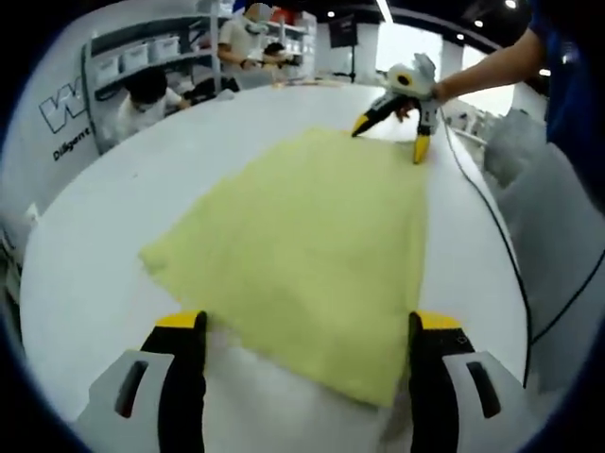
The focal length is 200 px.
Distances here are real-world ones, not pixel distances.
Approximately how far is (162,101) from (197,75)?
179.2cm

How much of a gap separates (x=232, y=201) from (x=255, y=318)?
0.416 ft

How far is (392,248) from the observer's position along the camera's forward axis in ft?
0.517

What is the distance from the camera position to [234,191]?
0.693 feet

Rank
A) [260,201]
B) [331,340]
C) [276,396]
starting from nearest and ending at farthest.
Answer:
1. [276,396]
2. [331,340]
3. [260,201]

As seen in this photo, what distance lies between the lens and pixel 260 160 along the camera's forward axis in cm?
26.2

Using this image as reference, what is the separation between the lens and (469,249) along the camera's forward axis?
15.6cm

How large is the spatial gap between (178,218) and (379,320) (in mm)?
206

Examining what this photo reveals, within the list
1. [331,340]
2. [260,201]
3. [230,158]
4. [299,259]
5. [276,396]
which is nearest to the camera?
[276,396]

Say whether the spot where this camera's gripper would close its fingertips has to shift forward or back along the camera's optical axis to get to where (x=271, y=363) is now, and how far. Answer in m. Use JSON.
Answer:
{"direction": "back", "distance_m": 0.028}

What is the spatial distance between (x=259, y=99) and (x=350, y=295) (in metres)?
0.849

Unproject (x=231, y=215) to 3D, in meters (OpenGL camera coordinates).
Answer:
(-0.073, 0.012, -0.182)

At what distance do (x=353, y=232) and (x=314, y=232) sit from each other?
33mm

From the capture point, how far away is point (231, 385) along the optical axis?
84mm

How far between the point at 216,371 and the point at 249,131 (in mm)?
403

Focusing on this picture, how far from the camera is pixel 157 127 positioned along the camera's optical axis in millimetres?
557

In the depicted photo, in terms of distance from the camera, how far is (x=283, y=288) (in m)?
0.132

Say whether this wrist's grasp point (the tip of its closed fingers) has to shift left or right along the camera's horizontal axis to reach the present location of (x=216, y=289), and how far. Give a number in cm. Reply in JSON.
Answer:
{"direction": "left", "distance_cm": 6.1}

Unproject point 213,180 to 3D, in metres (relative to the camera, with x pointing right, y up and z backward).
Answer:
(-0.118, 0.059, -0.229)

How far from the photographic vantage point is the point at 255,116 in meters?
0.464

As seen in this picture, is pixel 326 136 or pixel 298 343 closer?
pixel 298 343

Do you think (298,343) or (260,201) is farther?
(260,201)

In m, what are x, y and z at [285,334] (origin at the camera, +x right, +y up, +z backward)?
(-0.014, -0.065, -0.109)

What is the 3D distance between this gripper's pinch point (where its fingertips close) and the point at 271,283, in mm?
27

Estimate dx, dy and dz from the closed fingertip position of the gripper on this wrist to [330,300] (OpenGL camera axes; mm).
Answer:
(18, 2, -2)

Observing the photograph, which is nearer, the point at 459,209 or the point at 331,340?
the point at 331,340

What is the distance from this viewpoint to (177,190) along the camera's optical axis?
0.722 feet
